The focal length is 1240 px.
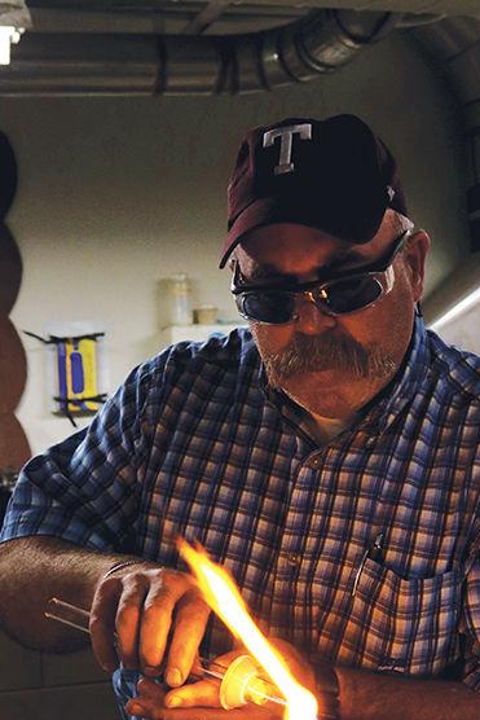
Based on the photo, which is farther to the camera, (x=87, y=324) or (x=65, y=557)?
(x=87, y=324)

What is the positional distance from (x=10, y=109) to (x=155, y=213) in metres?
0.69

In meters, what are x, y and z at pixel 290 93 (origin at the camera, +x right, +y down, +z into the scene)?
(0.21, -1.10, 5.20)

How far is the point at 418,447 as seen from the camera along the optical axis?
1773mm

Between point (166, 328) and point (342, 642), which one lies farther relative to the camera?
point (166, 328)

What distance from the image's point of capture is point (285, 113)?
5.21m

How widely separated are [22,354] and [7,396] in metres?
0.18

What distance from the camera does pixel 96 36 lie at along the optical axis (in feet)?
14.5

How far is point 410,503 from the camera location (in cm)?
175

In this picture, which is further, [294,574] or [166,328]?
[166,328]

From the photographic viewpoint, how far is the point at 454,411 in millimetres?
1792

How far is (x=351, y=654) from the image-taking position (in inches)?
68.3

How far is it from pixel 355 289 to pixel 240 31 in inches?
133

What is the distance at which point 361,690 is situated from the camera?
156 centimetres

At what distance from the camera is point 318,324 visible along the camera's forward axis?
170 cm

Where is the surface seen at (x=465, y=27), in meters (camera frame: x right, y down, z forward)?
(0.86, -1.26, 4.77)

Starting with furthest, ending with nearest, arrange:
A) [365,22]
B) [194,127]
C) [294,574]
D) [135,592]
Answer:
[194,127] > [365,22] > [294,574] > [135,592]

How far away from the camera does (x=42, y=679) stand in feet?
12.9

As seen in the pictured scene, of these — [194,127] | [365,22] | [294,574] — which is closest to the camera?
[294,574]

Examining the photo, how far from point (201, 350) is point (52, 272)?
2.97 metres

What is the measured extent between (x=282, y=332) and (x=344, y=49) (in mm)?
2905

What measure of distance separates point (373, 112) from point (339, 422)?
366cm

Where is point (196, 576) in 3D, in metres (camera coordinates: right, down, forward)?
(-0.06, 0.28, 1.60)
